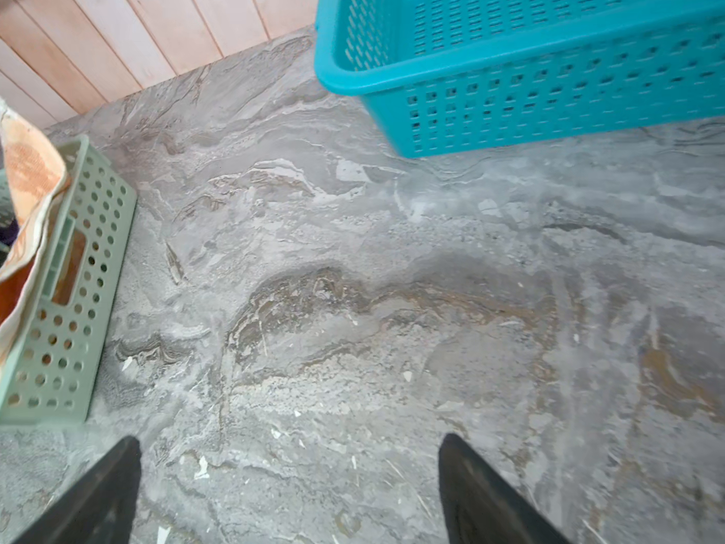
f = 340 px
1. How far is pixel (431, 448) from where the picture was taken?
0.210 meters
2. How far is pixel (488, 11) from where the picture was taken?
0.325 meters
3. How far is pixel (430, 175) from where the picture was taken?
0.277 meters
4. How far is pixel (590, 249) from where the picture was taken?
0.236 meters
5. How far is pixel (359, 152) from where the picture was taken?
0.302 meters
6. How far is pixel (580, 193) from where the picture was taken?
0.250 meters
